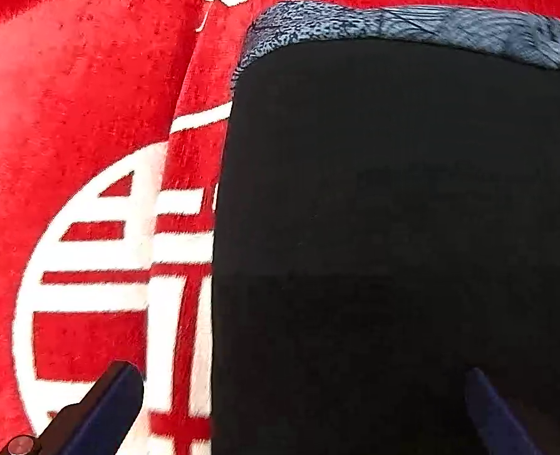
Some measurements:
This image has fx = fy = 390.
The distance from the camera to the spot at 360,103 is 0.124 m.
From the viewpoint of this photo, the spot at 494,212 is 0.110 m away.
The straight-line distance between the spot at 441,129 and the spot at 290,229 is 0.061 m.
